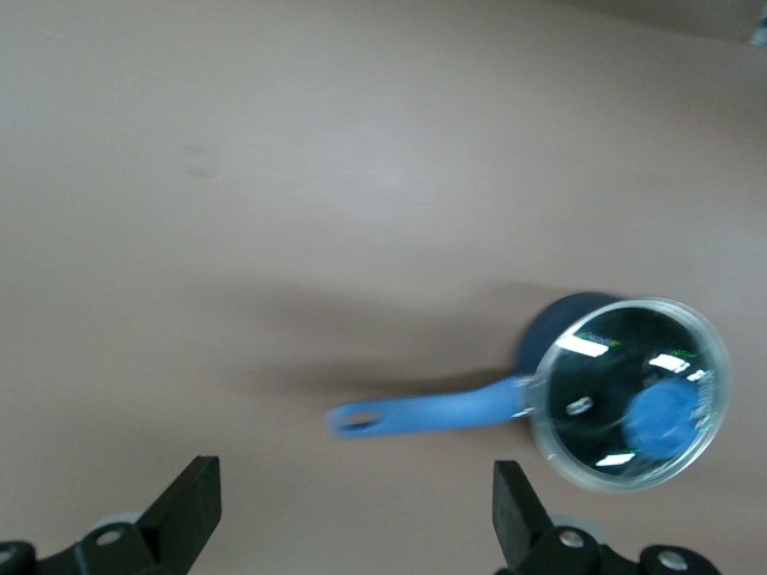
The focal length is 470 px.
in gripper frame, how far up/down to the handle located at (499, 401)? 5.4 centimetres down
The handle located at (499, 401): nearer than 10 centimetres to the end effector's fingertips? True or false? False
